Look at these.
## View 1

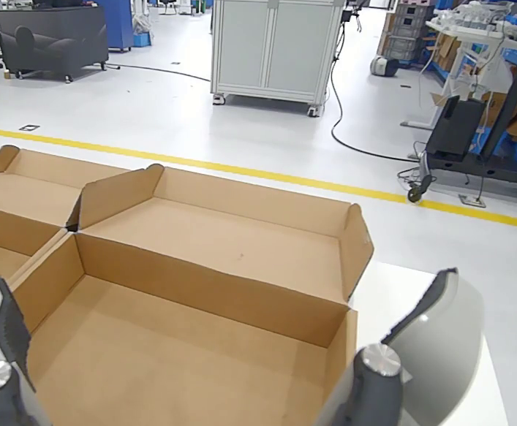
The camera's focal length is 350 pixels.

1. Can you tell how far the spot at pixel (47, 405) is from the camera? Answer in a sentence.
Its depth is about 27 centimetres.
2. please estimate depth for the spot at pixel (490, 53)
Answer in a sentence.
That's 228 centimetres.
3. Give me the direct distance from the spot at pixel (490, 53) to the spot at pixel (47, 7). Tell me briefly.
Close to 358 centimetres.
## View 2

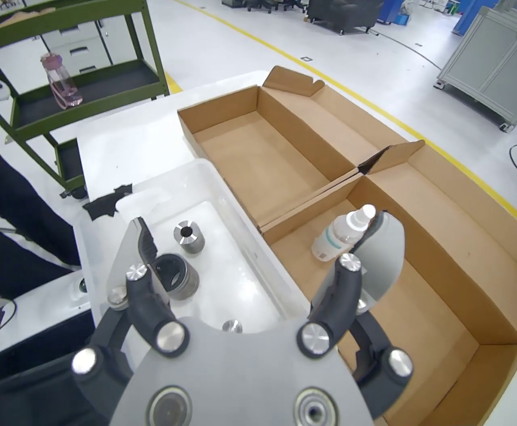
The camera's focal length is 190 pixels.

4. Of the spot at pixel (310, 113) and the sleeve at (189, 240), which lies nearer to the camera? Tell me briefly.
Closer: the sleeve at (189, 240)
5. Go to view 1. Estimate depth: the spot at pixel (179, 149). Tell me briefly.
About 228 centimetres.
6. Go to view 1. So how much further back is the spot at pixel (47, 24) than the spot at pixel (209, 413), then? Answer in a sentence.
The spot at pixel (47, 24) is 284 centimetres farther back.
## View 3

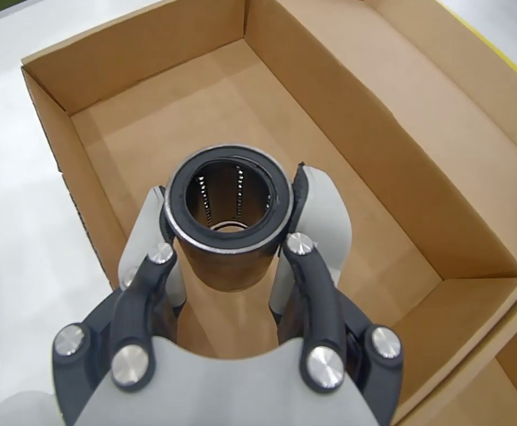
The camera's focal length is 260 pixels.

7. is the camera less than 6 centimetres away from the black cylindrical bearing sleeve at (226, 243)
no
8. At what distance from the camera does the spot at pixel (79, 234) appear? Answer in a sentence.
That's 20 centimetres.
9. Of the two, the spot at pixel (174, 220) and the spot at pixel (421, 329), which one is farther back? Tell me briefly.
The spot at pixel (421, 329), by depth.
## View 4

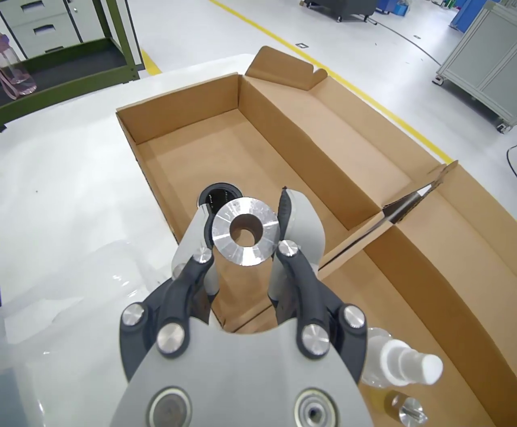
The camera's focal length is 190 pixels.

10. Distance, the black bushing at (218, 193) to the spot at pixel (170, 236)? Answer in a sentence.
My estimate is 10 centimetres.
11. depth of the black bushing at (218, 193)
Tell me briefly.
Depth: 22 centimetres.
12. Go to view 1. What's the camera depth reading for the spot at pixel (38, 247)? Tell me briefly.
About 41 centimetres from the camera.
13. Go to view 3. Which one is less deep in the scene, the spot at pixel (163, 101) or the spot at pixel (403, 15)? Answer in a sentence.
It's the spot at pixel (163, 101).
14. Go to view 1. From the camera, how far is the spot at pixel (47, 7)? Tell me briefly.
Approximately 318 centimetres.
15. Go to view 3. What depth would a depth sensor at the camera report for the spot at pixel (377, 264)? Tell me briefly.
22 centimetres.
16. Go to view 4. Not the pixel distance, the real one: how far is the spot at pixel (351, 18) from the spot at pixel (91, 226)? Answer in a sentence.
The distance is about 415 centimetres.
